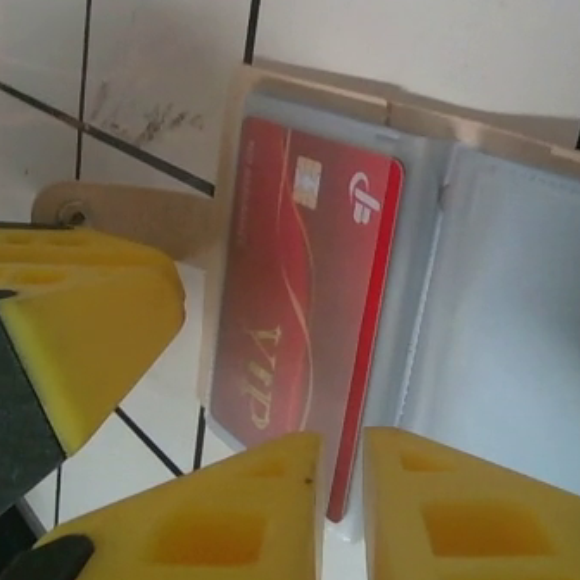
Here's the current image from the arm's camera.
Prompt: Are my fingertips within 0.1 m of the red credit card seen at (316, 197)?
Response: yes

